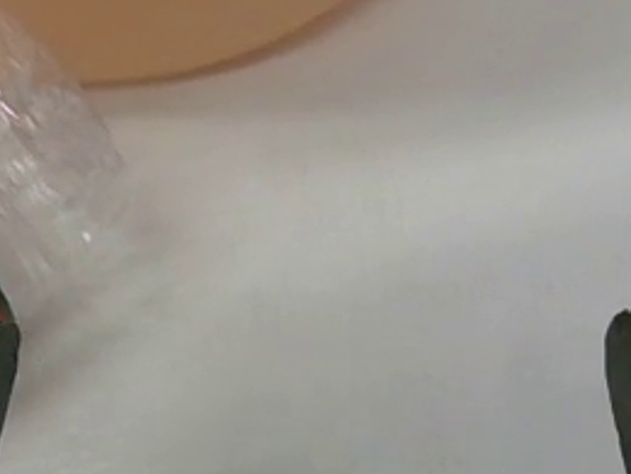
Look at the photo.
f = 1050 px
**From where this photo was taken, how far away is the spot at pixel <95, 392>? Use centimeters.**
23.3 centimeters

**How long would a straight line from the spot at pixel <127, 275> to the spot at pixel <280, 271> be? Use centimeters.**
3.6 centimeters

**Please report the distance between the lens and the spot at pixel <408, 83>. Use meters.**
0.281 meters

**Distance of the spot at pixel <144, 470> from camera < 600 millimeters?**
Yep

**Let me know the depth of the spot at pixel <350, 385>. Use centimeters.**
23.9 centimeters

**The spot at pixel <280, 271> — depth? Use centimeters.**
25.1 centimeters

